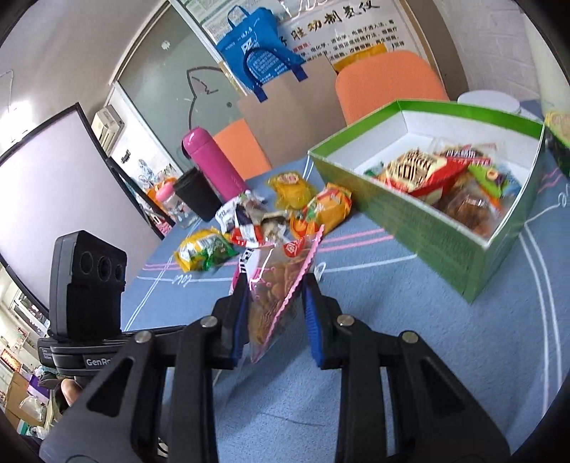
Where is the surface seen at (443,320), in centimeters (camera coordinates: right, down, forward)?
(12.2, 6.9, 11.3)

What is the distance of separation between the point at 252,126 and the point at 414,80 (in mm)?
630

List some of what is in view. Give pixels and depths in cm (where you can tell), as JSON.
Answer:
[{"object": "green box", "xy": [356, 171]}, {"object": "black cup", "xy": [197, 194], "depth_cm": 47.0}, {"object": "pink bottle", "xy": [213, 164], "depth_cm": 43.4}]

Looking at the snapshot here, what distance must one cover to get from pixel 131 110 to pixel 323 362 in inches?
75.14

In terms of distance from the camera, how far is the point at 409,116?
292 mm

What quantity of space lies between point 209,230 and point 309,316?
32.1 centimetres

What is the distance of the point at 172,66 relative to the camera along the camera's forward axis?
0.96 m

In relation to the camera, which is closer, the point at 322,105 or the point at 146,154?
the point at 322,105

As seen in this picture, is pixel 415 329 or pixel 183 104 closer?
pixel 415 329

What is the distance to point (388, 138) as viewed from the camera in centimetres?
31.8

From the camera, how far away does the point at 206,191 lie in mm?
482

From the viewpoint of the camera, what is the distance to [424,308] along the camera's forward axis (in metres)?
0.13

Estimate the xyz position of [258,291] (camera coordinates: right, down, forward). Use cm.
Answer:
(-1.0, 3.8, 12.1)

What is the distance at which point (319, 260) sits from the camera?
23.3cm

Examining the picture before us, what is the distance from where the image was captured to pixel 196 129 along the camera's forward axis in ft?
1.32

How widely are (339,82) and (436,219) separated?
63.3 centimetres

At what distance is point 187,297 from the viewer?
312 mm

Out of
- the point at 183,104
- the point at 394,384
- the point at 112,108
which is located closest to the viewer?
the point at 394,384
